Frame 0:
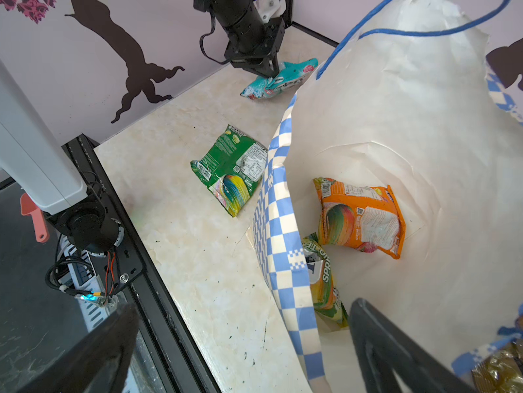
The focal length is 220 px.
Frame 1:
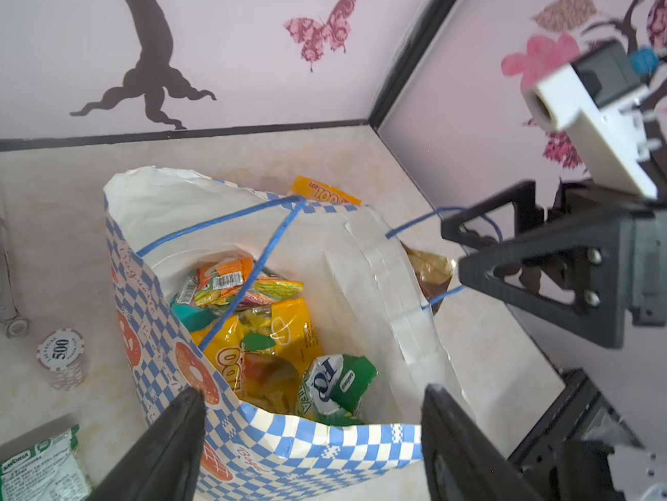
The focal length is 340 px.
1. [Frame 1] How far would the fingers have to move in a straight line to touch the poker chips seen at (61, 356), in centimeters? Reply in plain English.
Around 36 centimetres to the poker chips seen at (61, 356).
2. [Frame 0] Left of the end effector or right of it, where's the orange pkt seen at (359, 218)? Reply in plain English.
Right, I think.
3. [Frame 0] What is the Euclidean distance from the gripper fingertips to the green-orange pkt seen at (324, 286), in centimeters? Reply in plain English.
roughly 21 centimetres
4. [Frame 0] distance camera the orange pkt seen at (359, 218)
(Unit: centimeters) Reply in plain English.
Close to 34 centimetres.
